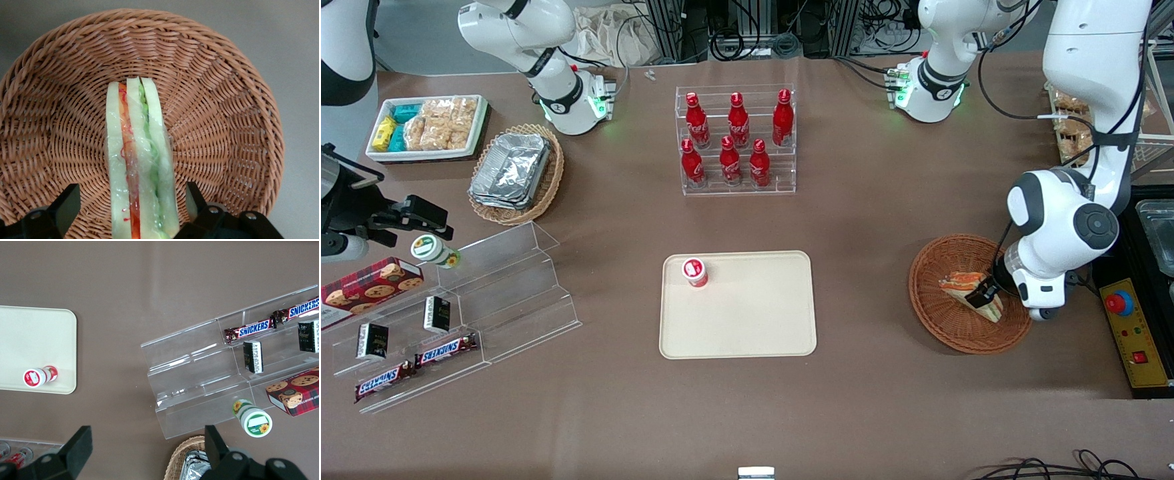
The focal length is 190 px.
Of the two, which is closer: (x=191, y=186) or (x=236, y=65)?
(x=191, y=186)

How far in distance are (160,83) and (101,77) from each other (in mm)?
67

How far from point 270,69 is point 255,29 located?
5.2 centimetres

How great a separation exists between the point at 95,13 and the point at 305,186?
0.325 metres

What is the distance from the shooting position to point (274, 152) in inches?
7.50

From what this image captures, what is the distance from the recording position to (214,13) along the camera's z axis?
0.220m

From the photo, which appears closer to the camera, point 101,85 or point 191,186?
point 191,186

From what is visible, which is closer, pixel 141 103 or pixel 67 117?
pixel 141 103

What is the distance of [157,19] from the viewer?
0.171 meters

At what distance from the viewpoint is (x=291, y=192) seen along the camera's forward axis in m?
0.264

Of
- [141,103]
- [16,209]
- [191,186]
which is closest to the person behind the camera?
[191,186]

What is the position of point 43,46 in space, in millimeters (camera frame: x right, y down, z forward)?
(-101, -65, 166)

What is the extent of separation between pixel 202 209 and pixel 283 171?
131mm

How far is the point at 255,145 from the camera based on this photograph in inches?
8.12

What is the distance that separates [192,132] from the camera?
0.231 m

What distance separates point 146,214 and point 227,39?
169 millimetres

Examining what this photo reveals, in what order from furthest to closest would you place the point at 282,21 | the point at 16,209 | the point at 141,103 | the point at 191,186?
the point at 282,21
the point at 16,209
the point at 141,103
the point at 191,186

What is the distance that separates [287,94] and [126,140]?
210mm

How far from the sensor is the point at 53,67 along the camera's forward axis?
7.24 inches

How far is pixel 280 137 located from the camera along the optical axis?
19.1cm

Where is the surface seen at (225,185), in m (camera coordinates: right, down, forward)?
(0.079, 0.078, 0.237)

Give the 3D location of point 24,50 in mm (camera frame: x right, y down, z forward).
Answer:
(-155, -82, 218)

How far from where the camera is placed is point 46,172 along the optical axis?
8.79 inches
